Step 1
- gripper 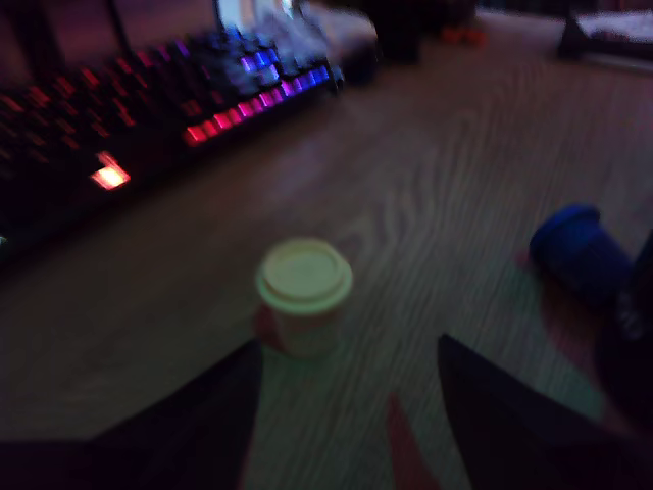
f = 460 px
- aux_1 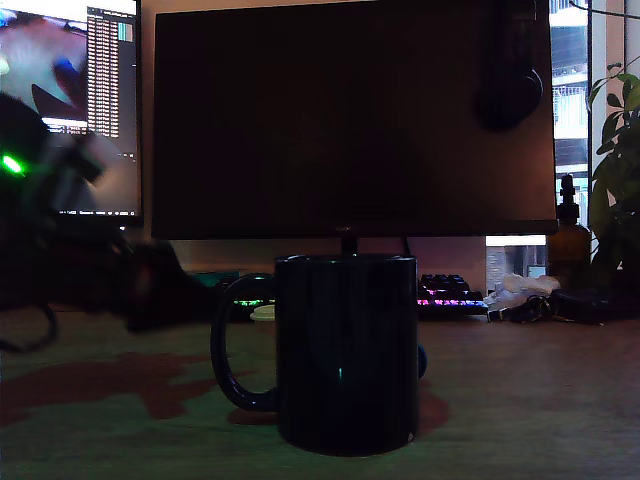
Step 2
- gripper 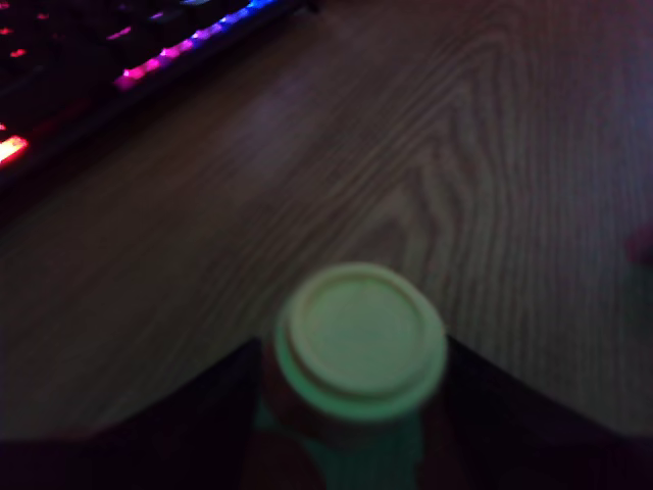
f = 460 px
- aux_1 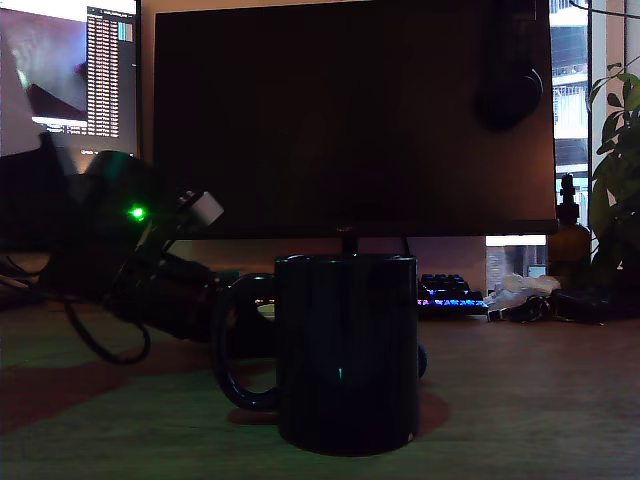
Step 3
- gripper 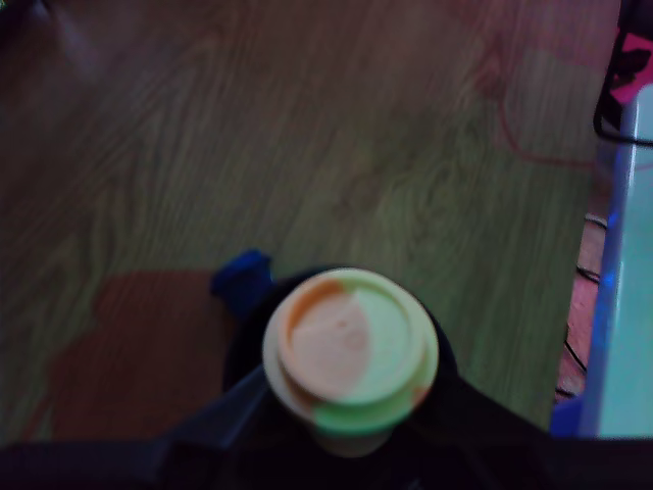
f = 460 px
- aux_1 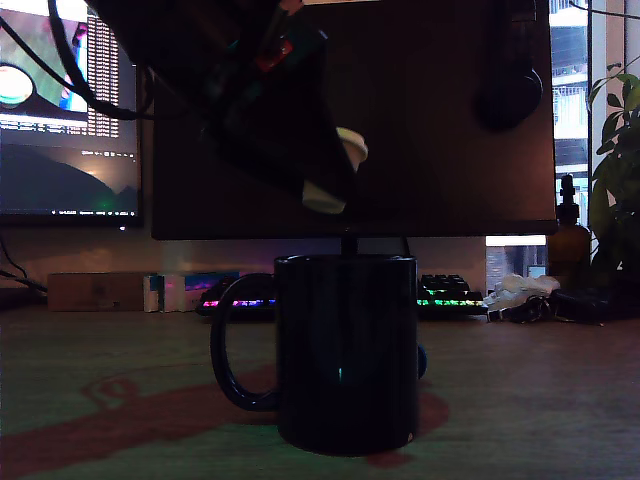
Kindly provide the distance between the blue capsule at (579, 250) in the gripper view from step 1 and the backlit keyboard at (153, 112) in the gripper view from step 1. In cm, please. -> I'd say 26.5 cm.
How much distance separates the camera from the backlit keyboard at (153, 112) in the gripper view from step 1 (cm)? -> It's 30.7 cm away.
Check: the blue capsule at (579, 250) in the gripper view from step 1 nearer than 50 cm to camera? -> yes
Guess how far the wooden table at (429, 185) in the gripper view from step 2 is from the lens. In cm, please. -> It's roughly 19.1 cm from the lens.
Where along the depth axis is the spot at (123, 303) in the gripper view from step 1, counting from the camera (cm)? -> 22.0 cm.
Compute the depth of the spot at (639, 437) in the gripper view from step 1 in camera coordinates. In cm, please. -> Depth: 16.3 cm.
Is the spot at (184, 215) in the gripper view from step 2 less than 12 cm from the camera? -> no
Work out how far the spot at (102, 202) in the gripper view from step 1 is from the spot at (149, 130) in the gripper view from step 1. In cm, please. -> Approximately 6.2 cm.
